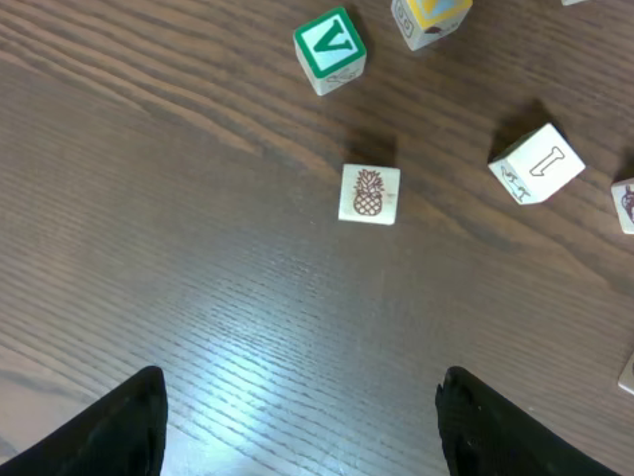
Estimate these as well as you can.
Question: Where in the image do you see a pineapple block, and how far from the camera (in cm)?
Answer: (370, 195), 23.3 cm

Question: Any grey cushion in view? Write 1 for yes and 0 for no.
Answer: 0

